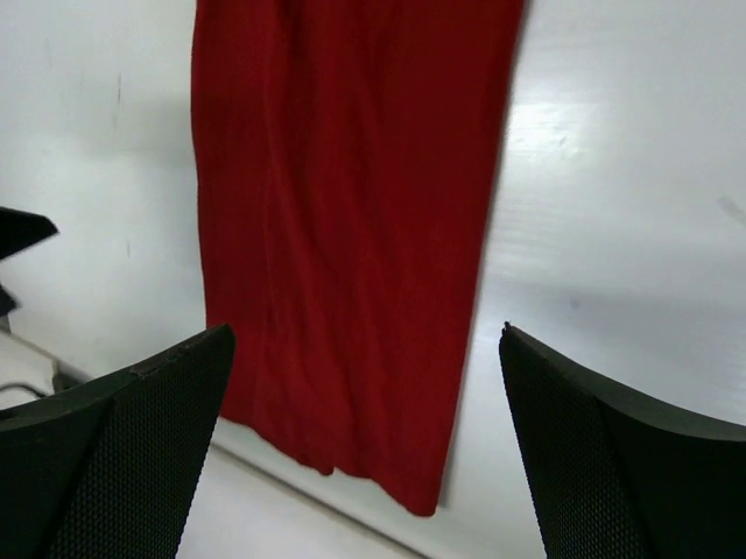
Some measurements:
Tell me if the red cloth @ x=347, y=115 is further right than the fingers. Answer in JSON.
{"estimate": false}
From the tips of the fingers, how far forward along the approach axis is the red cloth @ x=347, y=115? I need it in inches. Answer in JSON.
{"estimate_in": 5.8}
